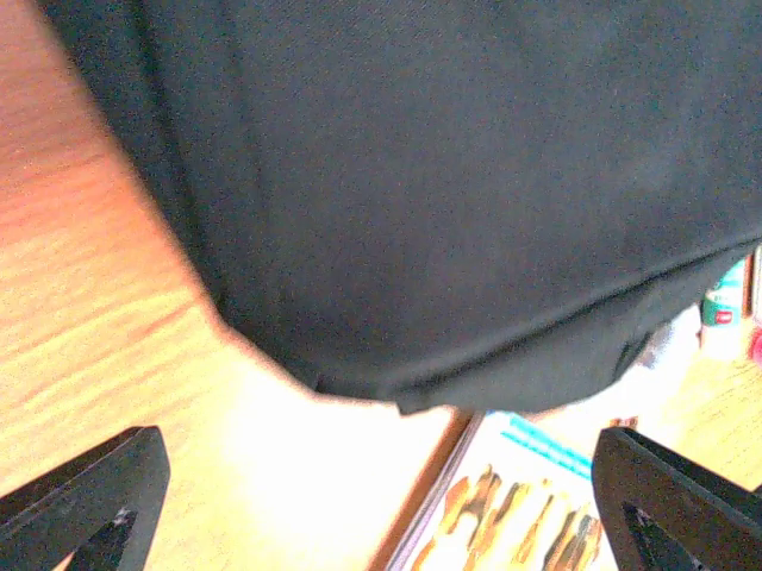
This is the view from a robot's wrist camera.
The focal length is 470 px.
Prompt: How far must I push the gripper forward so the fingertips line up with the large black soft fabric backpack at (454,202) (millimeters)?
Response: Looks like 53 mm.

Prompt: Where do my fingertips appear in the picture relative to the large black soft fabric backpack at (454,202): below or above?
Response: The fingertips appear below the large black soft fabric backpack at (454,202) in the picture.

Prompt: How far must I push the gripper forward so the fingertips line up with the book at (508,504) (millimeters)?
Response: Looks like 97 mm.

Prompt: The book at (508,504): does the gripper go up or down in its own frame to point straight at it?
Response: In the tool frame, pointing straight at the book at (508,504) requires the gripper to move down.

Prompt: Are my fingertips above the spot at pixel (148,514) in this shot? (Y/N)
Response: Y.

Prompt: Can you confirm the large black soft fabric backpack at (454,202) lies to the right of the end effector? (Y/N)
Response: Y

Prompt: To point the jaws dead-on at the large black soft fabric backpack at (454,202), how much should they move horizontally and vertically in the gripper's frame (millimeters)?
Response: You'd move 20 mm to the right and 39 mm up.

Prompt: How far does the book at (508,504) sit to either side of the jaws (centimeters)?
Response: Approximately 6.6 cm to the right.

